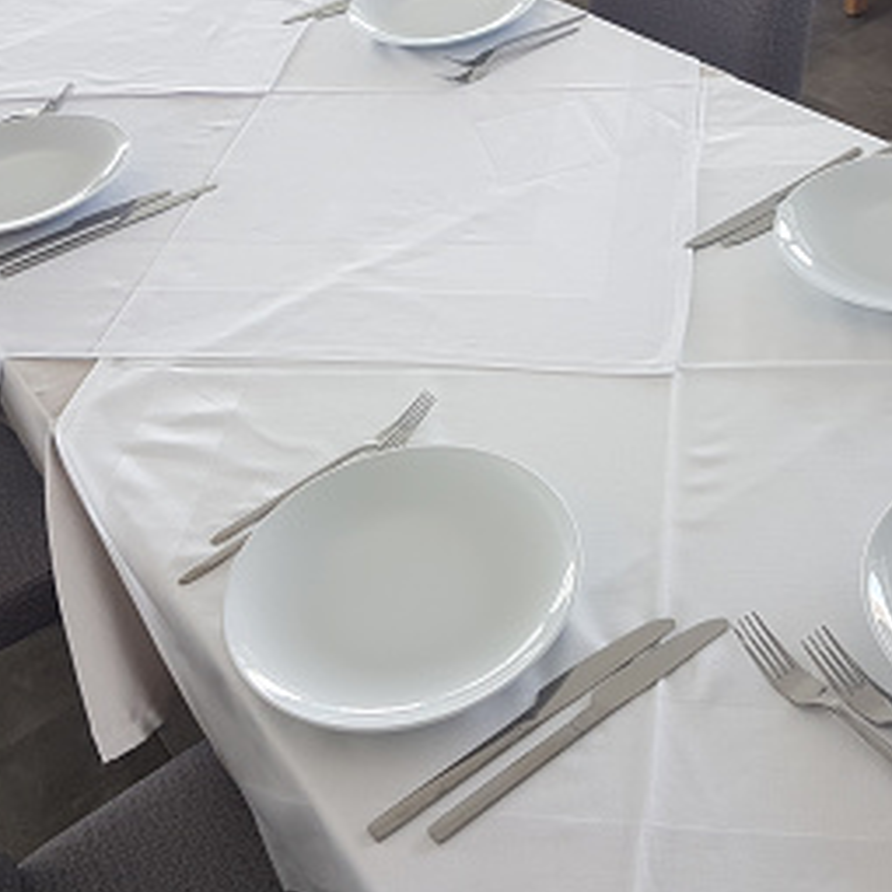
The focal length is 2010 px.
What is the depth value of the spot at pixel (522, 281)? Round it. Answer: 159 cm.
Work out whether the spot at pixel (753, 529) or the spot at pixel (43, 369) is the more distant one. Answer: The spot at pixel (43, 369).
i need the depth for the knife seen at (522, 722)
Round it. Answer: 120 cm.
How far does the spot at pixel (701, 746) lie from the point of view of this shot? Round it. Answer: 118 cm.
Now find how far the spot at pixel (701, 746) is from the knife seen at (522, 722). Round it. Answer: 11 cm.
